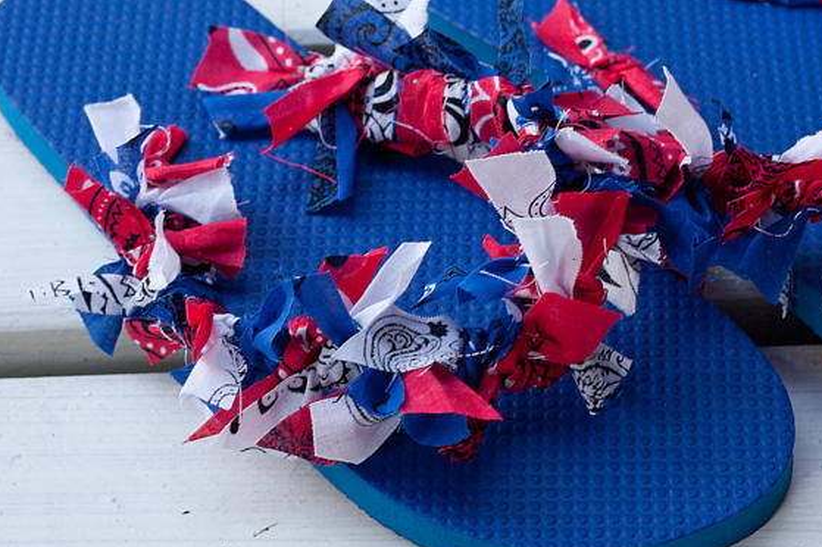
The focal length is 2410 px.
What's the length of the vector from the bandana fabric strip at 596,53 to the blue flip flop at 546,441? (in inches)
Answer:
4.8 in.
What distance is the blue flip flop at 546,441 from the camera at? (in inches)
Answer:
23.7 in.
